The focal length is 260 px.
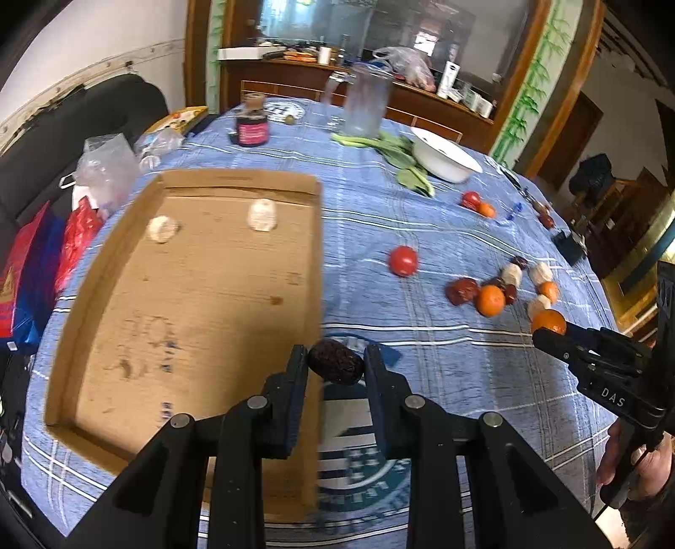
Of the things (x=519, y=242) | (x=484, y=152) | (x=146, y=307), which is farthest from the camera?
(x=484, y=152)

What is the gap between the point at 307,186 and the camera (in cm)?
27.6

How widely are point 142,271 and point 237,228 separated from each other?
4.30 inches

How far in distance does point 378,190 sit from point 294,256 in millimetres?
164

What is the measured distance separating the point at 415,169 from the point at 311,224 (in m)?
0.257

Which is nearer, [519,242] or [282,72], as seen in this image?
[519,242]

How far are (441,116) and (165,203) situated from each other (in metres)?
0.982

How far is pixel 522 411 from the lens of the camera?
189mm

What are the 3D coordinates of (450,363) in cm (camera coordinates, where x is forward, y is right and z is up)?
(21.0, 10.3, -7.2)

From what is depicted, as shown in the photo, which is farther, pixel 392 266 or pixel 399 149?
pixel 399 149

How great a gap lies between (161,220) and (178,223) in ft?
0.120

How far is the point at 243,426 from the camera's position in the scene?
6.4 cm

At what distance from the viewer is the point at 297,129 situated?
43.5cm

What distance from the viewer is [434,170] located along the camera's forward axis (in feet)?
1.309

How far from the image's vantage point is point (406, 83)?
74.1 cm

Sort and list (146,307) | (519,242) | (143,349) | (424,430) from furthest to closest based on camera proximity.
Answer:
(519,242), (146,307), (143,349), (424,430)

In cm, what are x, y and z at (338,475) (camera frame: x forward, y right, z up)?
(14.2, 0.1, -13.1)

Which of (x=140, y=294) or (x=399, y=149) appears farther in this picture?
(x=399, y=149)

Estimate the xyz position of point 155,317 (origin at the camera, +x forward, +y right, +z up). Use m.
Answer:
(0.177, -0.152, -0.028)

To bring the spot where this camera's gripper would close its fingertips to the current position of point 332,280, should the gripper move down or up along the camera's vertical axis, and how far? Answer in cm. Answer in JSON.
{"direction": "up", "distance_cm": 3.8}

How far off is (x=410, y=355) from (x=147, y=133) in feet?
3.767

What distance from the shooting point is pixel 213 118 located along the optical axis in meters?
0.895

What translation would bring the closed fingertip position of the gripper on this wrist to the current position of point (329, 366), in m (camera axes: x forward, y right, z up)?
(-0.016, -0.003, -0.003)

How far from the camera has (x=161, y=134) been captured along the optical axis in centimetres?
66.5

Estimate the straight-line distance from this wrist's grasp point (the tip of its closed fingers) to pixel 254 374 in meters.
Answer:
0.079

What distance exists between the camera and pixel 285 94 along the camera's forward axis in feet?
2.815

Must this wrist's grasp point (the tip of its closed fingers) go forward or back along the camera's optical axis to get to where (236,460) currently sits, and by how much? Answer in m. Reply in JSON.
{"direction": "back", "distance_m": 0.080}
